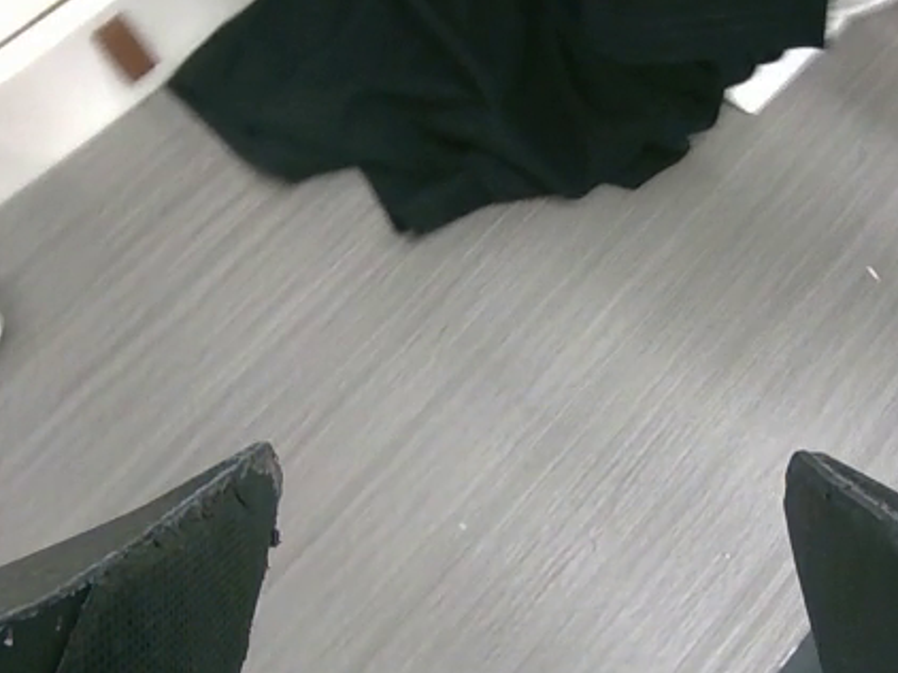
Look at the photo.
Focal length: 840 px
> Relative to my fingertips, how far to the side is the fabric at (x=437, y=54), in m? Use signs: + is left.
0.065
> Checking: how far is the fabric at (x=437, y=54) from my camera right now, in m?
0.484
